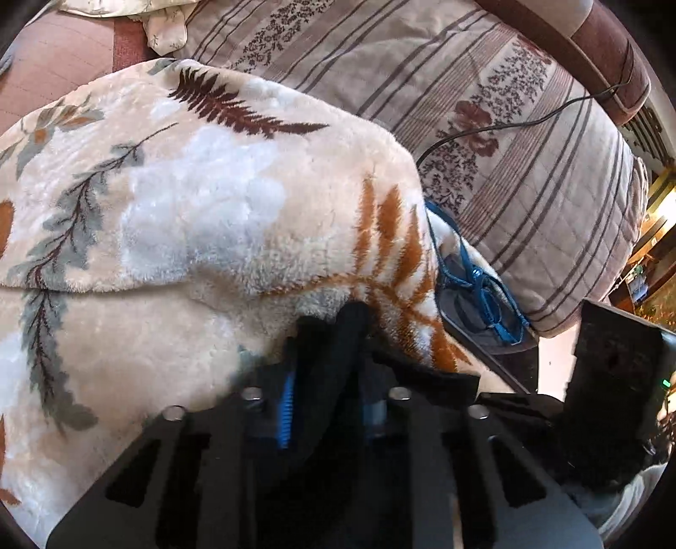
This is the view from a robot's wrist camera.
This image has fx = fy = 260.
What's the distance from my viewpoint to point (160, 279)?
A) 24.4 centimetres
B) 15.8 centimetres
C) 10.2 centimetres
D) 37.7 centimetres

C

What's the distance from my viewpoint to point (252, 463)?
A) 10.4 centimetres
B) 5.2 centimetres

B

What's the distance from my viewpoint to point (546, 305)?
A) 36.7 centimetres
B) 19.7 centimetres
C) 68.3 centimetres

B

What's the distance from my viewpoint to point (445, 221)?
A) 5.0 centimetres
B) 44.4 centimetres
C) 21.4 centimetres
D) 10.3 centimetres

C

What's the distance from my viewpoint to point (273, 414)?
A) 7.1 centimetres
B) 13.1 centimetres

A

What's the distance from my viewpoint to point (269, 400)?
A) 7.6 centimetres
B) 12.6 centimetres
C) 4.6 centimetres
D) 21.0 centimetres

A

